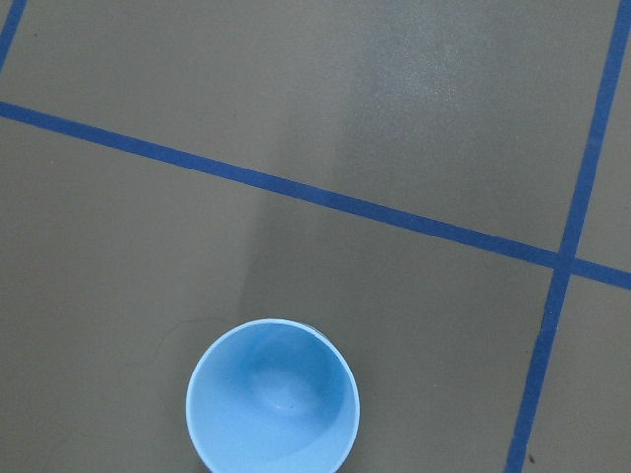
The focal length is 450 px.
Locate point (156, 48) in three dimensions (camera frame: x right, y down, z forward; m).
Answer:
(-0.108, -0.127, 0.309)

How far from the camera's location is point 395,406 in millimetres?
277

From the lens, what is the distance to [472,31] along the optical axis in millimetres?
295

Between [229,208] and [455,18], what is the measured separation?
19.3 cm

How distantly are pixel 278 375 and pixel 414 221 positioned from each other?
128 millimetres

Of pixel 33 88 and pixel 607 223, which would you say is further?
pixel 33 88

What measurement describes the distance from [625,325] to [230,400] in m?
0.237

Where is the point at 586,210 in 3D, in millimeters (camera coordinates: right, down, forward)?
(167, -15, 280)

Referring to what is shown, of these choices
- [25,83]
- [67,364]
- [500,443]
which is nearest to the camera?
[500,443]

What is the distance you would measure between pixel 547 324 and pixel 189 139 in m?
0.254

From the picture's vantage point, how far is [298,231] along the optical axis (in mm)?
291

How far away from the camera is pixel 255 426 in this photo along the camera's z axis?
0.251 meters

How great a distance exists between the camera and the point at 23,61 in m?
0.314

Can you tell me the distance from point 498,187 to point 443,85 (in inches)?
2.95

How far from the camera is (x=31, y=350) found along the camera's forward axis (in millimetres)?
295

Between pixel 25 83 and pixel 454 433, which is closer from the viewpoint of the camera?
pixel 454 433

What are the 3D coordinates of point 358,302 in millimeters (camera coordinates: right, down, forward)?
(27, 42, 284)

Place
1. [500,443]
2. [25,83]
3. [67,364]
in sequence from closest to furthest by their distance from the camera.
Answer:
[500,443]
[67,364]
[25,83]

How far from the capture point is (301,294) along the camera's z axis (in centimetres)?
28.7

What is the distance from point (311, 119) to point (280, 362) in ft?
0.511

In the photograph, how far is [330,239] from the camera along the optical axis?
0.289m

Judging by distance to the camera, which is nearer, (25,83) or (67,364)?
(67,364)

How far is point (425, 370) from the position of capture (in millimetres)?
277
